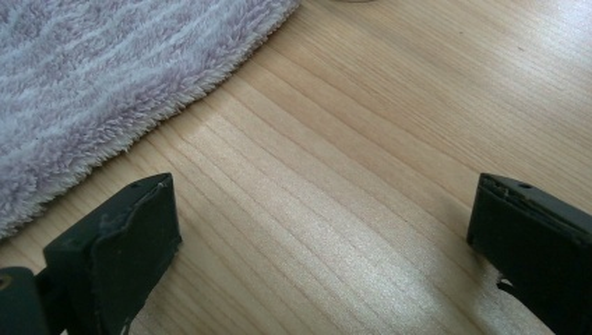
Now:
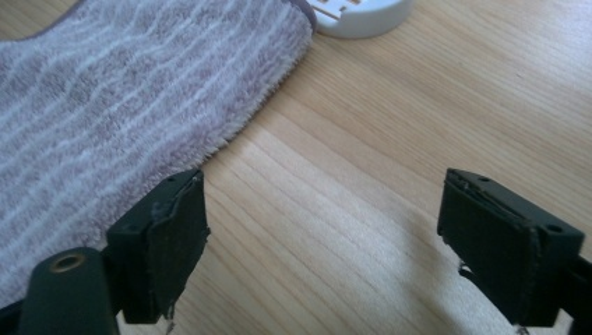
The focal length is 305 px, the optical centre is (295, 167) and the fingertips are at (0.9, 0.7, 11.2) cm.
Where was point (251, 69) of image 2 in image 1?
[237, 13]
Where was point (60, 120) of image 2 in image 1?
[1, 55]
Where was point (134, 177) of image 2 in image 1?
[88, 120]
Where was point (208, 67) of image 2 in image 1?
[188, 12]
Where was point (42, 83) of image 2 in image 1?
out of view
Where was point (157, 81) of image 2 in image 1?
[125, 21]
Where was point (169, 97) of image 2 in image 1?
[139, 39]
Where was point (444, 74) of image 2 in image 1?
[444, 42]
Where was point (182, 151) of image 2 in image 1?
[150, 94]
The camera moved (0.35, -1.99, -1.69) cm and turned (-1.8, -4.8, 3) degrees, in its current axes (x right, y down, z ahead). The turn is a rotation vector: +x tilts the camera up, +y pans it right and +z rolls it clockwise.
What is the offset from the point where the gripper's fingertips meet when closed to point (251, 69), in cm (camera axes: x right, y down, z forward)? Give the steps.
Same point in image 1: (237, 13)
Lens distortion: small
Corrected for the turn = (237, 13) rotated by (1.8, 4.8, -3) degrees = (254, 6)
Disparity in y = 6 - 69 = -63 px
Pixels from centre = 6 - 167 = -161 px
Depth = (focal length × move down - pixels from centre × move ahead) / disparity = (305 × (-1.99) - (-161) × (-1.69)) / (-63) = (-606.95 - 272.09) / (-63) = -879.04 / (-63) = 14.0 cm
Right of the camera = (x - centre x) × depth / focal length = (251 - 295) × 14.0 / 305 = -2.0 cm
Down from the camera = (y - centre y) × depth / focal length = (69 - 167) × 14.0 / 305 = -4.5 cm
Offset = (right, down, depth) - fingertips = (-2.0, -4.5, 14.0) - (0.9, 0.7, 11.2) = (-2.9, -5.2, 2.8) cm
Would the fingertips close on that exact spot? no
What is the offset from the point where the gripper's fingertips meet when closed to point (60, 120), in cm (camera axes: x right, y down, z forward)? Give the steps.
Same point in image 1: (1, 55)
Lens distortion: small
Corrected for the turn = (1, 55) rotated by (1.8, 4.8, -3) degrees = (39, 67)
Disparity in y = 67 - 120 = -53 px
Pixels from centre = 67 - 167 = -100 px
Depth = (focal length × move down - pixels from centre × move ahead) / disparity = (305 × (-1.99) - (-100) × (-1.69)) / (-53) = (-606.95 - 169) / (-53) = -775.95 / (-53) = 14.6 cm
Right of the camera ≈ -11.4 cm
Down from the camera ≈ -2.3 cm
Offset = (right, down, depth) - fingertips = (-11.4, -2.3, 14.6) - (0.9, 0.7, 11.2) = (-12.3, -3.0, 3.4) cm
Would the fingertips close on that exact spot? no
